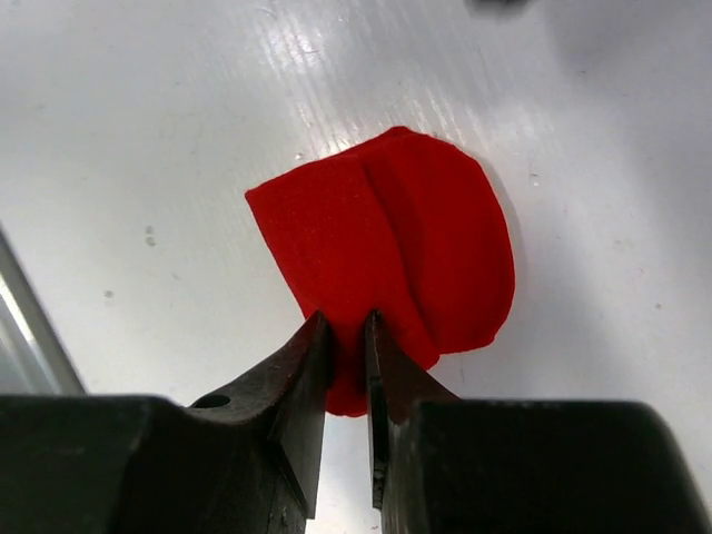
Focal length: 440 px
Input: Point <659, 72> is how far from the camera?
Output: 128 mm
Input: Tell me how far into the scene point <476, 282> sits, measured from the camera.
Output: 145 mm
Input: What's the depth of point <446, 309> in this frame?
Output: 145 mm
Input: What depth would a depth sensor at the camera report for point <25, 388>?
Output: 237 mm
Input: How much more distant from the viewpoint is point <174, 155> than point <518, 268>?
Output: 29 mm
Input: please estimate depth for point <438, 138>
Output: 149 mm
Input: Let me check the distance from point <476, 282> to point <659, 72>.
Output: 82 mm
